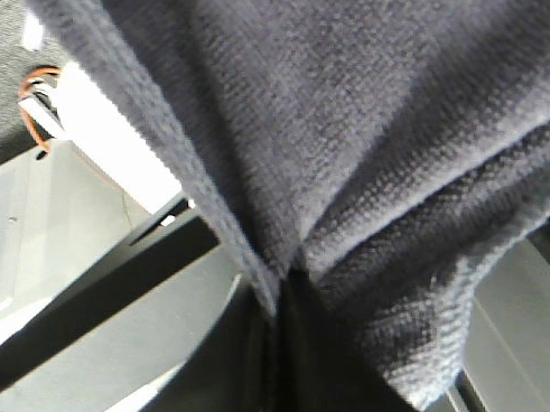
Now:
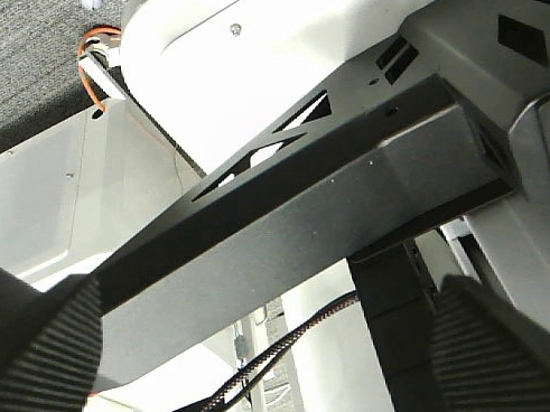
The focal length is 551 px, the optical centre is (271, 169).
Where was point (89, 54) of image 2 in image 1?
[31, 95]
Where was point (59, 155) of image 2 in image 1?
[2, 198]
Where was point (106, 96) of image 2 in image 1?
[51, 137]
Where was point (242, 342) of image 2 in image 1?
hidden
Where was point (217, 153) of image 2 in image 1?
[161, 194]
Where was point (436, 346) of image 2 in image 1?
on the gripper
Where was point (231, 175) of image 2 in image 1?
[170, 217]
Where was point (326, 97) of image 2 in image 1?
hidden
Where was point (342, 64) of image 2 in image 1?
hidden
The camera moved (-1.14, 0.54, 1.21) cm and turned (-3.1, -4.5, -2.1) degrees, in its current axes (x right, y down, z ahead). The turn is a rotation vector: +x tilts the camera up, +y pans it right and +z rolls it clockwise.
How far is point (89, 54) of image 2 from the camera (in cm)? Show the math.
Match in image 1: (31, 95)
Lens distortion: small
Without the rotation = (31, 95) rotated by (3.1, 4.5, 2.1) degrees = (82, 59)
Disparity in x = 82 - 89 = -7 px, too small to triangulate
Estimated depth: about 87.7 cm
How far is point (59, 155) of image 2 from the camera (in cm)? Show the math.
Match in image 1: (2, 198)
Lens distortion: small
Without the rotation = (2, 198) rotated by (3.1, 4.5, 2.1) degrees = (54, 159)
Disparity in x = 54 - 59 = -5 px, too small to triangulate
Estimated depth: about 85.9 cm
